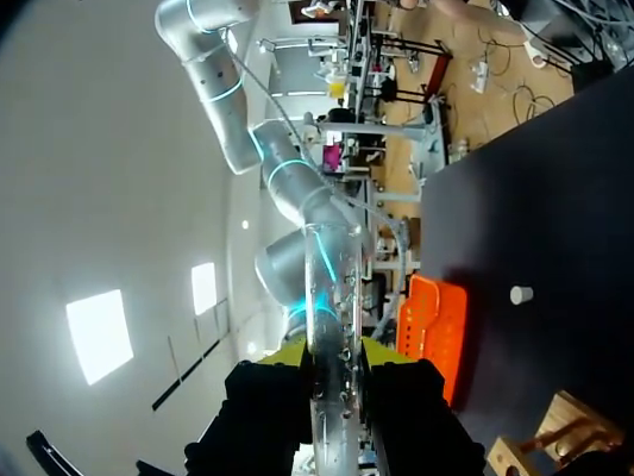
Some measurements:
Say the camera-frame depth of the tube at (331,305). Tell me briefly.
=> Looks like 0.10 meters.
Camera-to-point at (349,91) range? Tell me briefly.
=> 4.09 meters, roughly.
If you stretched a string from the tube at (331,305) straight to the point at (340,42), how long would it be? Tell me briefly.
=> Estimated: 5.26 meters.
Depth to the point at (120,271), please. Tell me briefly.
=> 1.60 meters from the camera.
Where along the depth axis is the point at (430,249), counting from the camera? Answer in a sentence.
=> I'd say 0.57 meters.
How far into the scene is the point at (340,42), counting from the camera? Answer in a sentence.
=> I'd estimate 3.74 meters.
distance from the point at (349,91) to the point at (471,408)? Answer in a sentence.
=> I get 4.86 meters.
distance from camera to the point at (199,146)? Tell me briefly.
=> 2.87 meters, roughly.
